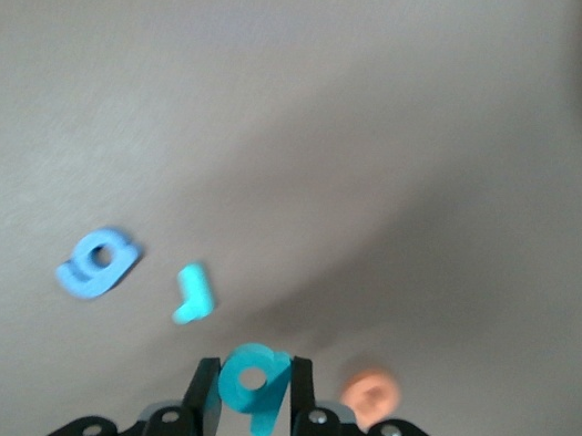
Could you estimate how far the blurred orange letter at pixel (371, 394) is from the camera?
[A] 4.0 in
[B] 1.9 in
[C] 8.5 in
[D] 0.9 in
[C]
what depth is the surface at (549, 32) at
[A] 5.6 in
[B] 8.1 in
[C] 11.6 in
[D] 3.9 in
[B]
The surface at (513, 112) is how far from the camera?
[A] 5.4 in
[B] 3.6 in
[C] 8.2 in
[D] 2.4 in
[C]
Camera-to-surface at (135, 148) range?
[A] 7.7 in
[B] 4.8 in
[A]
Checking: how far is the surface at (142, 267) from my camera right now?
[A] 11.8 in
[B] 7.9 in
[B]
How far from the camera would you say the surface at (191, 303) is?
[A] 4.7 in
[B] 7.7 in
[B]
